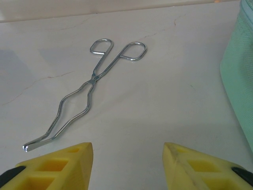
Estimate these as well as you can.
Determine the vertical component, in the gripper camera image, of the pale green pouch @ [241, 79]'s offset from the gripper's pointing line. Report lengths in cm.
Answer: 1.9 cm up relative to the gripper axis.
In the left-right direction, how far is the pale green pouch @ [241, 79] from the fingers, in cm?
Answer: Something like 10.9 cm right.
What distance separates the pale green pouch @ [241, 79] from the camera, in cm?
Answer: Looks like 14.8 cm.
